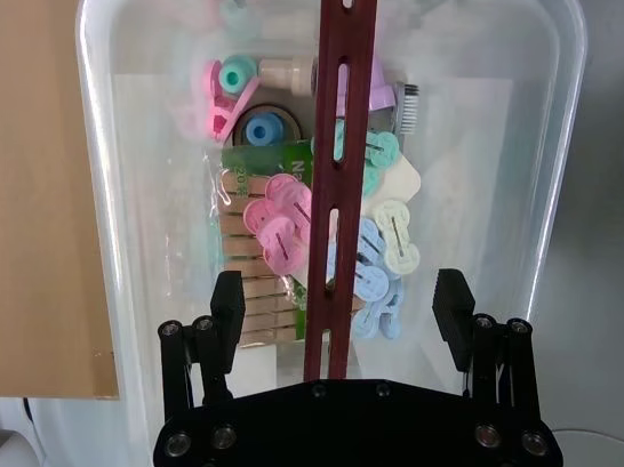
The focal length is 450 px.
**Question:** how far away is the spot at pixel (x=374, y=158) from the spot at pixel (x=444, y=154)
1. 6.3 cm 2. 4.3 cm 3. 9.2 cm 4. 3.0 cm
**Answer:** 1

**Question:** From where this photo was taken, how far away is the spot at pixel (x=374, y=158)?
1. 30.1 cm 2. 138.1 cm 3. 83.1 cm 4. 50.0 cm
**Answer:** 1

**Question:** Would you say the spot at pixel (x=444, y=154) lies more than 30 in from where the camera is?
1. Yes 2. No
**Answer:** 2

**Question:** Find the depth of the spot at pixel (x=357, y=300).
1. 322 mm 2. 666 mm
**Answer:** 1

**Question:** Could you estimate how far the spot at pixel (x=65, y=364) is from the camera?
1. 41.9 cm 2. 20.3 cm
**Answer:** 1

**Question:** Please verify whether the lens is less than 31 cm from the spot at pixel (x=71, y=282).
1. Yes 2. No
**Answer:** 2

